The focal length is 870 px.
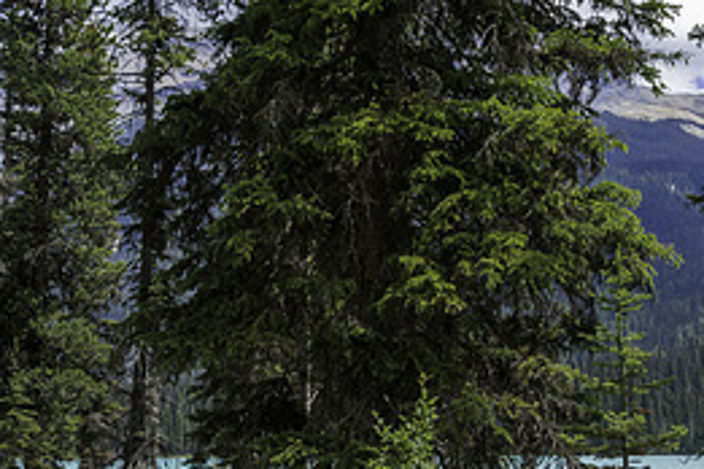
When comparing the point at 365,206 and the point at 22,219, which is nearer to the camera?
the point at 365,206

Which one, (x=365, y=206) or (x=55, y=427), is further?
(x=55, y=427)

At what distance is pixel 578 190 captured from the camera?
939 cm

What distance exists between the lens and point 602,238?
30.7ft

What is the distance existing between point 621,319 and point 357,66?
4811 mm

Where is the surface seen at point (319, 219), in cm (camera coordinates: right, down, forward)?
(-31, -15, 946)

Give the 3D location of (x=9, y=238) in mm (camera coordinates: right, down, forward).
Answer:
(-8324, 133, 22553)

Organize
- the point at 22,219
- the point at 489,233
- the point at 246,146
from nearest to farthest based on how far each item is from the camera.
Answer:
the point at 489,233
the point at 246,146
the point at 22,219

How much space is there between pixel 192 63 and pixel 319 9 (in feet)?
39.6

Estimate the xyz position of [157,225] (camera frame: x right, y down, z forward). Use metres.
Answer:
(-2.35, -0.10, 11.12)

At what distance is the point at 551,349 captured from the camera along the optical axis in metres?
10.2

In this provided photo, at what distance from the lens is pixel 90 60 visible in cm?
1931

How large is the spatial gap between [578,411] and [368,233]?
3.55 meters

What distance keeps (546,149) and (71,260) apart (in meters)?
16.8

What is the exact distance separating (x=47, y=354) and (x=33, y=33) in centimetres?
837

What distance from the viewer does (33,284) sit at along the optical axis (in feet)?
77.3

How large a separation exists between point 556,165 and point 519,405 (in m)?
2.72

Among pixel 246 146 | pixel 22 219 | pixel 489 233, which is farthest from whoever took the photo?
pixel 22 219

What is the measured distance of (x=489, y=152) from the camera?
352 inches

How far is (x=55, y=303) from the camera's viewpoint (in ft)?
76.6

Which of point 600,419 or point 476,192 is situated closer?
point 476,192

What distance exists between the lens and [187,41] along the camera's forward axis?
20.3m

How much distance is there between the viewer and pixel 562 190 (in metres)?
9.31
